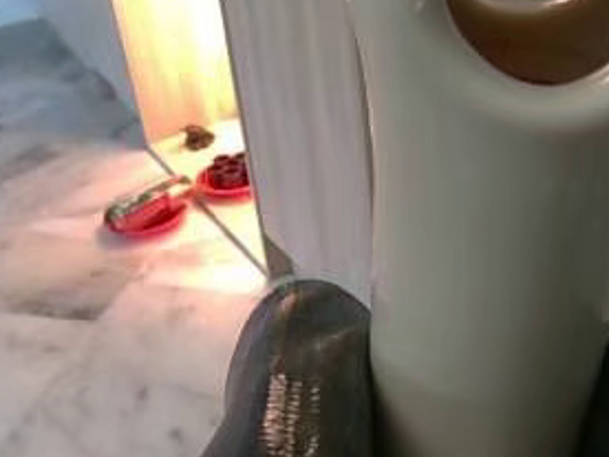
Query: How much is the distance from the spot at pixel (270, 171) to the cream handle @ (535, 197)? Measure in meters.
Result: 1.224m
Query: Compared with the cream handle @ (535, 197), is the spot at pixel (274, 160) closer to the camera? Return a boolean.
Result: False
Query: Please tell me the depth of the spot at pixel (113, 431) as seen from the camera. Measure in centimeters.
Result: 118.5cm
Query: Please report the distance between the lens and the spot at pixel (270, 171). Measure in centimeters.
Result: 128.4cm
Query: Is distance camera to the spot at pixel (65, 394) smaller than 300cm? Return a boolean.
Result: True
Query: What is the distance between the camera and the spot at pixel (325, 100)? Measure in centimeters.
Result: 103.1cm
